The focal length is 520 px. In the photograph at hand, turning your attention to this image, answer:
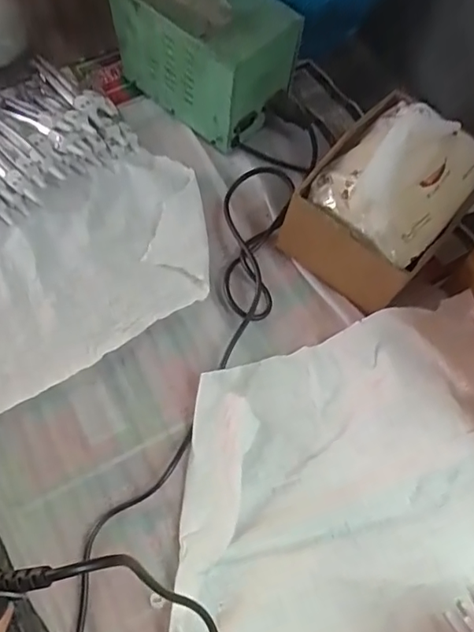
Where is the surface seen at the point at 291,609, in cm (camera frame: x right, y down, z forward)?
(3.8, 20.0, 34.0)

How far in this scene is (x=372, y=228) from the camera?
0.416m

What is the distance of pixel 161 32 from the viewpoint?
507 millimetres

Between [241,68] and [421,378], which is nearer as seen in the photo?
[421,378]

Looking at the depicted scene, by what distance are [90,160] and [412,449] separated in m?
0.386

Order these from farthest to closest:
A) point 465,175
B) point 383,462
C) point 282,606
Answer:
point 465,175, point 383,462, point 282,606

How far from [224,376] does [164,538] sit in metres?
0.130

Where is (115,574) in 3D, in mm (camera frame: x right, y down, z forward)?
(-85, 180, 343)

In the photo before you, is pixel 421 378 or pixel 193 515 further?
pixel 421 378

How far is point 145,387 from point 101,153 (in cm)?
24.2

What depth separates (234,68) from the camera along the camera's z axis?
0.465 meters

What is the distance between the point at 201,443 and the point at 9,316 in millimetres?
193

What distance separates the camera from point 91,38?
737 mm

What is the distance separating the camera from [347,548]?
1.188 feet

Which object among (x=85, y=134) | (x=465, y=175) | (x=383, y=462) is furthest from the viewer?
(x=85, y=134)

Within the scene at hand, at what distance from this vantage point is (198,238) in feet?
1.539

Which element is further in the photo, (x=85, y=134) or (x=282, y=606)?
(x=85, y=134)

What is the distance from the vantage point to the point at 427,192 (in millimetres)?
422

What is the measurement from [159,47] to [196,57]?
0.193 feet

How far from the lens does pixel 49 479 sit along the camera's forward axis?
1.210ft

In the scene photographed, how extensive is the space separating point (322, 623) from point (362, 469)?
0.111m

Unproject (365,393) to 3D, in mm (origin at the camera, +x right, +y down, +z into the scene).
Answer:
(100, 61, 414)

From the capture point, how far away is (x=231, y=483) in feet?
1.235
